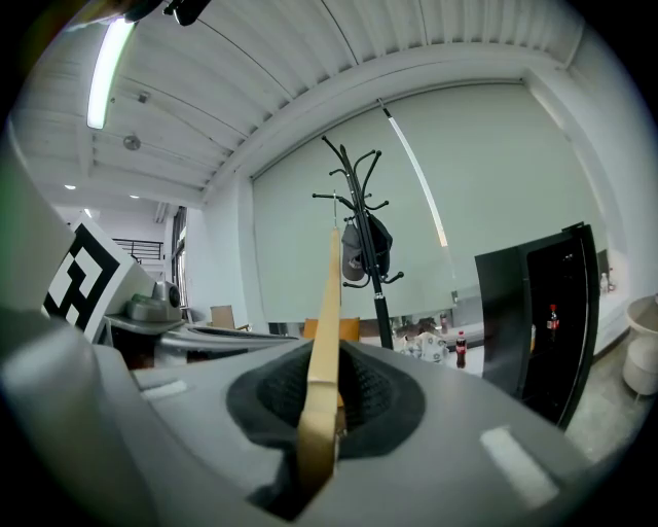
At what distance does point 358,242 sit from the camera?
2.281 feet

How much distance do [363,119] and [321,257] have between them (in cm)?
137.8

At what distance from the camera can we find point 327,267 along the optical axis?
124.0cm

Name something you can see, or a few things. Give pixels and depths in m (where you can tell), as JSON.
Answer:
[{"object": "coat stand", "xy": [365, 207], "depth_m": 0.652}, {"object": "hanger", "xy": [329, 310]}]

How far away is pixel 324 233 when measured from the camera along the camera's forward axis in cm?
127.0

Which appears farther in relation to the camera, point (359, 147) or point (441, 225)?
point (359, 147)

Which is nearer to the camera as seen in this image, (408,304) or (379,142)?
(408,304)

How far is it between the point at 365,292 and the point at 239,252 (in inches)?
52.84

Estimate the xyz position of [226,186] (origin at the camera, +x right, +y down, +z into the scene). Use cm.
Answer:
(-143.9, -107.3, 181.4)

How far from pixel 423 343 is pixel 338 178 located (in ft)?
4.64

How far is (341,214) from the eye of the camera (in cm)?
120.9

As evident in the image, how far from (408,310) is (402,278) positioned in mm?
218

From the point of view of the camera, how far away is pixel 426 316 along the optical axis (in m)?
1.19

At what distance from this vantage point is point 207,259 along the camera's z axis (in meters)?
1.98

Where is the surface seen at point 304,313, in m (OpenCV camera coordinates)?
(-0.217, 0.444, 1.327)

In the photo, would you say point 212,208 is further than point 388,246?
Yes

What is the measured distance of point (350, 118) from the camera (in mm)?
1207

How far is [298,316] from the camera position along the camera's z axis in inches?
53.46
